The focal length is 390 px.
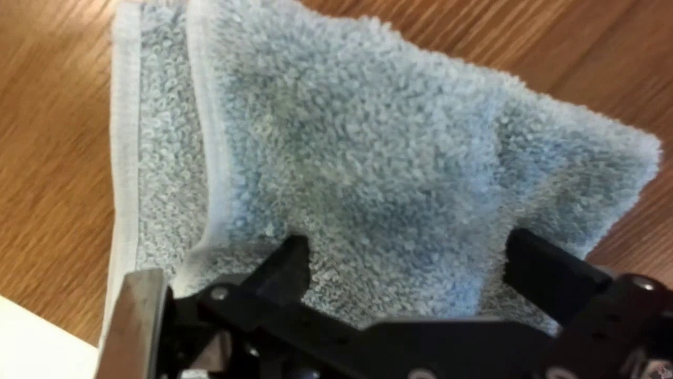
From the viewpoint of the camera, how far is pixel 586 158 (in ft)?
0.436

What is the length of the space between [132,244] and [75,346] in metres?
0.065

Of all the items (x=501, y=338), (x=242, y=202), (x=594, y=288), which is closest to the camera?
(x=501, y=338)

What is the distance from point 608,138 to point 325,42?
0.100m

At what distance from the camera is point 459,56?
5.04 inches

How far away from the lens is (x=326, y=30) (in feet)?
0.391

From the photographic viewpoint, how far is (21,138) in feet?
0.433

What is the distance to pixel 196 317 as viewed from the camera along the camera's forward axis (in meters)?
0.099

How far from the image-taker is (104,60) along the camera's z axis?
12.4 centimetres

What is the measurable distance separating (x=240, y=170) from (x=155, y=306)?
5.4cm

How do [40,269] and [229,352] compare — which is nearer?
[229,352]

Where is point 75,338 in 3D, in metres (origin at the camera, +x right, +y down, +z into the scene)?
(-0.111, 0.063, 0.164)

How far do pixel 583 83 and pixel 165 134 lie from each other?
146 millimetres

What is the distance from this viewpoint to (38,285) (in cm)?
15.4

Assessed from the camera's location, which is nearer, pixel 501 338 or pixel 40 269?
pixel 501 338

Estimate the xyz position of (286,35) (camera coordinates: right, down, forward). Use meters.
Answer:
(-0.016, -0.048, 0.119)

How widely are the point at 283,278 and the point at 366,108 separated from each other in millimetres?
61

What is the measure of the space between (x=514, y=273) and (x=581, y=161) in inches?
1.79

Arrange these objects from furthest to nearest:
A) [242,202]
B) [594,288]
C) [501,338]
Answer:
1. [242,202]
2. [594,288]
3. [501,338]

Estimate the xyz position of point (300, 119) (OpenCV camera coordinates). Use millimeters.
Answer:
(-12, -24, 130)

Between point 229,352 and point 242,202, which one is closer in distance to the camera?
point 229,352

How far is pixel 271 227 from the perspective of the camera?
0.143m

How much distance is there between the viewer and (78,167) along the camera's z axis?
136 millimetres
